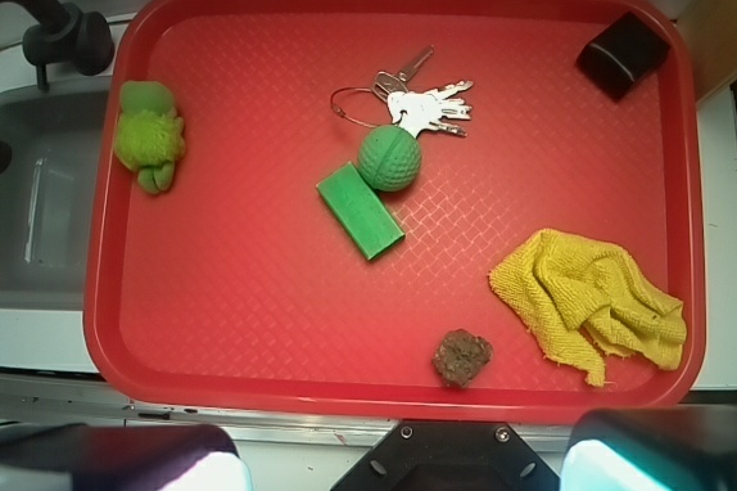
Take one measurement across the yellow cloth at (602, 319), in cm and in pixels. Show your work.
Physical span ≈ 11.5 cm
Endpoints: (521, 245), (651, 363)
Apparent span = sqrt((651 - 521)^2 + (363 - 245)^2) = 176 px
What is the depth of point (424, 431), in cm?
25.6
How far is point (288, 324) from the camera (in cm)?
28.3
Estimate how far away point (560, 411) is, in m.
0.26
